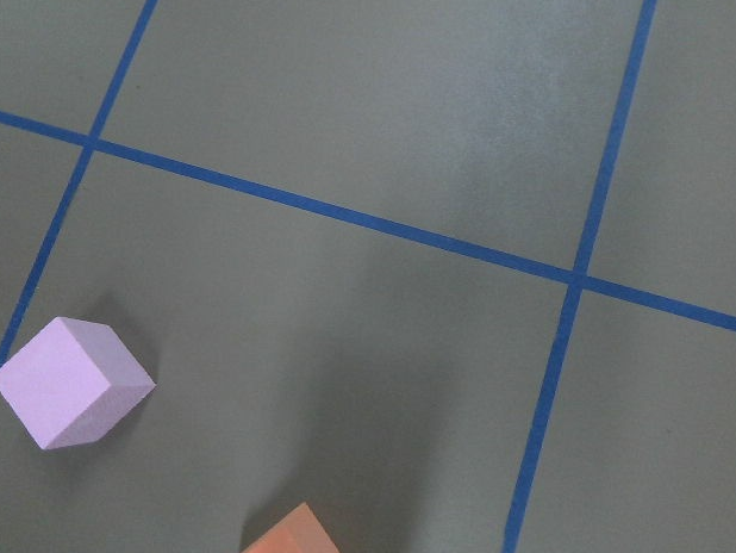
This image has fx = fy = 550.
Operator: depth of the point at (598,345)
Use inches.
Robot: 15.1
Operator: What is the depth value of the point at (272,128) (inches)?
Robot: 17.4
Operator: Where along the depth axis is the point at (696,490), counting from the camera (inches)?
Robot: 14.1
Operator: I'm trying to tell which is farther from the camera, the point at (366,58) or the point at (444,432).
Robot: point at (366,58)
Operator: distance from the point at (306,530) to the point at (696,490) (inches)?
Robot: 10.1
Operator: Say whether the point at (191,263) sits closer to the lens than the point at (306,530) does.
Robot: no
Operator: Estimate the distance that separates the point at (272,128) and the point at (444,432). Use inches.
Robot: 10.6
